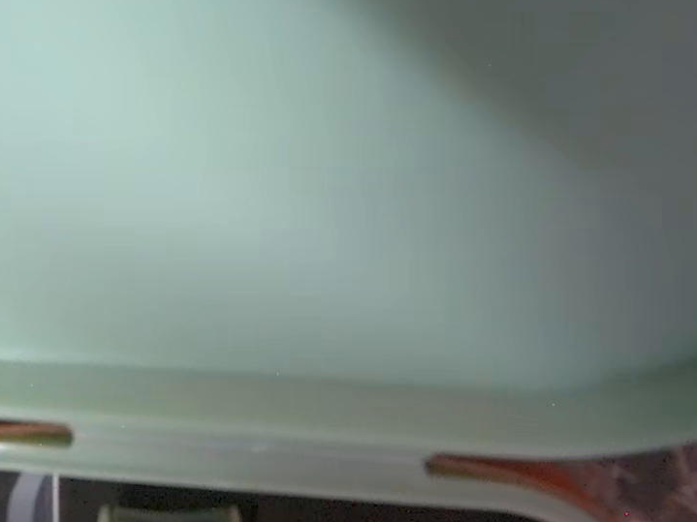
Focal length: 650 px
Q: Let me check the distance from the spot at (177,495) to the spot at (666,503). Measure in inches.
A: 3 in.
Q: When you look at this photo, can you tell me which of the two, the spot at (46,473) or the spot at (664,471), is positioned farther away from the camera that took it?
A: The spot at (664,471).
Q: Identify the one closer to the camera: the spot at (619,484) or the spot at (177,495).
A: The spot at (177,495).
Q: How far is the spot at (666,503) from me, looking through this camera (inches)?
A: 4 in.
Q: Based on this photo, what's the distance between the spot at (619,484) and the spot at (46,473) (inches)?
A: 3 in.
